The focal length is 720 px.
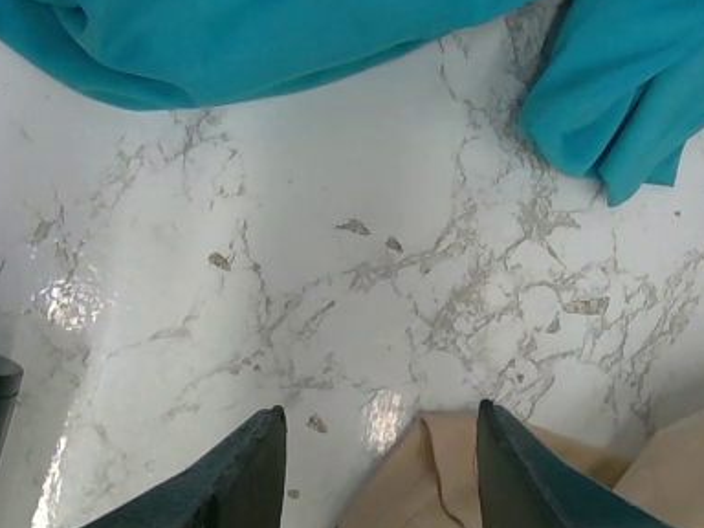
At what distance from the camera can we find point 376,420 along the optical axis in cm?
33.3

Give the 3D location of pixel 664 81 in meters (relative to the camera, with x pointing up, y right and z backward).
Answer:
(0.083, 0.142, -0.327)

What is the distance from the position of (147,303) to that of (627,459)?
9.91 inches

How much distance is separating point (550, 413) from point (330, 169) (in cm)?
16.2

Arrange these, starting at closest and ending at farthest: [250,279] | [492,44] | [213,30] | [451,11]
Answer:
1. [213,30]
2. [451,11]
3. [250,279]
4. [492,44]

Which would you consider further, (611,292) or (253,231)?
(611,292)

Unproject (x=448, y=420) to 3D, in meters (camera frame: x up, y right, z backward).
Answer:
(-0.075, 0.046, -0.336)

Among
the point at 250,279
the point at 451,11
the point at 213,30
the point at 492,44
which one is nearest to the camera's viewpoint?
the point at 213,30

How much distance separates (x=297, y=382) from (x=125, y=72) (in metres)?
0.147

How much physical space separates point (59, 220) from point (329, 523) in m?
0.178

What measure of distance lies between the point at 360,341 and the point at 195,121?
120 mm

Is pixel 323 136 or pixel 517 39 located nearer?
pixel 323 136

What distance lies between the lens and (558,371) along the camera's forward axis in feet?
1.162

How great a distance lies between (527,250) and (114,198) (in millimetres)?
191

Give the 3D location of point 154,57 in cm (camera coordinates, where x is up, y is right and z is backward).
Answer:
(7.7, -7.4, -28.1)

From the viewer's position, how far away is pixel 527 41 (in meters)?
0.353

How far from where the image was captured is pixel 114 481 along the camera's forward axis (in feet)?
1.004

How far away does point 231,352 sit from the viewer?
319 millimetres

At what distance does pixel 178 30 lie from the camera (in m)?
0.278

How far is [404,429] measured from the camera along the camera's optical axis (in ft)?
1.101

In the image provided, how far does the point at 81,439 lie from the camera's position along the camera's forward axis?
30.4cm

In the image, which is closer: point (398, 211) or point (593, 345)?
point (398, 211)

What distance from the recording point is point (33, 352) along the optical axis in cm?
30.1
